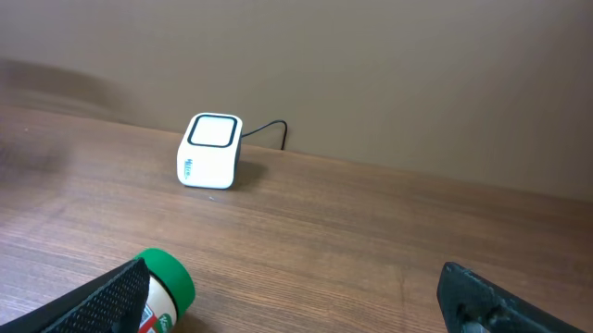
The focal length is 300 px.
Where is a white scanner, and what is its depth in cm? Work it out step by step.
Position in the image: (208, 152)
Opposite edges: (179, 147), (239, 153)
Span in pixels = √((239 - 179)² + (153 - 147)²) = 60 px
Real span ≈ 9.4 cm
Depth = focal length × real span / span in pixels = 300 × 9.4 / 60 = 47.0 cm
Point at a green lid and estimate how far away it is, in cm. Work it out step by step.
Position in the image: (165, 267)
Opposite edges: (150, 248), (189, 304)
Span in pixels = √((189 - 150)² + (304 - 248)²) = 68 px
Real span ≈ 5.9 cm
Depth = focal length × real span / span in pixels = 300 × 5.9 / 68 = 26.0 cm
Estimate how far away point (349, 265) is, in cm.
35.6
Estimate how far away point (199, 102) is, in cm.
63.4
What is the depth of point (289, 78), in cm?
57.7
